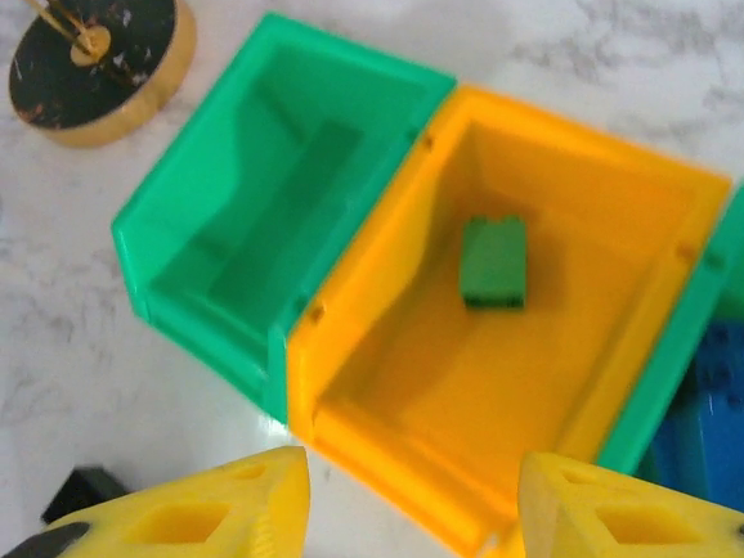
**Viewed in portrait after a clockwise quarter-turn, does the green container seen at column 233, row 232 lie toward the bottom or top?
1. top
2. bottom**
1

**Was the camera aimed too far right to have the green lego seen at column 493, row 253 centred?
1. no
2. yes**
1

